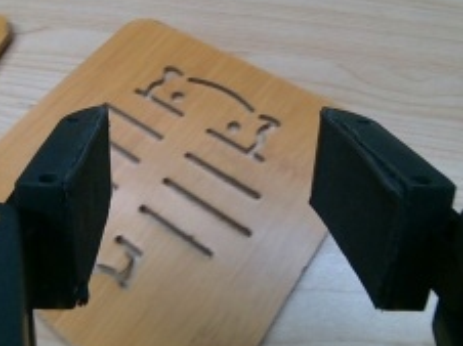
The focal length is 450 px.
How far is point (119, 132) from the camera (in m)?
0.204
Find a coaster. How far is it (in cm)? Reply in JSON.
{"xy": [216, 232], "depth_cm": 17.2}
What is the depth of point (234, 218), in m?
0.175
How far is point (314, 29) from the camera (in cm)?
23.0
